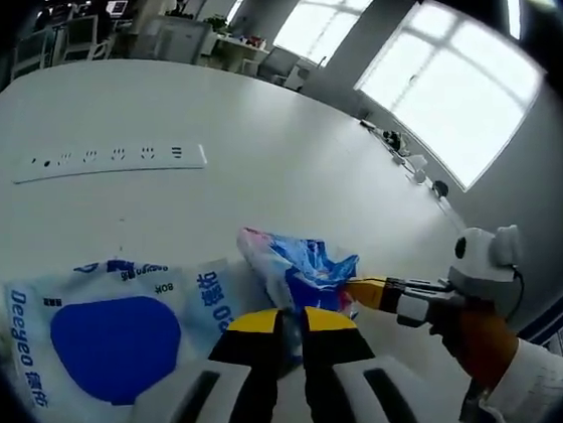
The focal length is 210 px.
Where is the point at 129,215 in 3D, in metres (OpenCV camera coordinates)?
(-0.151, 0.003, 0.170)

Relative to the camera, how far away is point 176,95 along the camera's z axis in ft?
1.222

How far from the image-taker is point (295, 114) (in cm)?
61.4

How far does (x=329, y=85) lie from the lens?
244.4cm

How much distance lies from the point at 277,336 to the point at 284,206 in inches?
8.32

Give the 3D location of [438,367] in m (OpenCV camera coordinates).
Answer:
(0.247, 0.248, 0.195)

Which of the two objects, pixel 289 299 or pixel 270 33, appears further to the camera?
pixel 270 33

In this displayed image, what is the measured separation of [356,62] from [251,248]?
287.6 cm

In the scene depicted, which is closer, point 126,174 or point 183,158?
point 126,174

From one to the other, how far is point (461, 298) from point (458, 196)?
196.7 cm

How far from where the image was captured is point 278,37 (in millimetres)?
3127

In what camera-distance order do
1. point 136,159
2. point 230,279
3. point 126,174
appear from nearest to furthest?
point 230,279 → point 126,174 → point 136,159

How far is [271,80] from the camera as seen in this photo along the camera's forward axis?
2.247 meters

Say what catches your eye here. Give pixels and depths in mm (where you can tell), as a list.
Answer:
- white power strip (115, 158): 199 mm
- white wipes pack (115, 333)
- white table (265, 147): 373 mm
- blue tissue pack (301, 266)

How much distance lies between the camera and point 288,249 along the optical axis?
0.505ft

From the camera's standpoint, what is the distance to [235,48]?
2449mm

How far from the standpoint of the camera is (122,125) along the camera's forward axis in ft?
0.784

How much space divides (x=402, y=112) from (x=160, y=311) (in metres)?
2.426
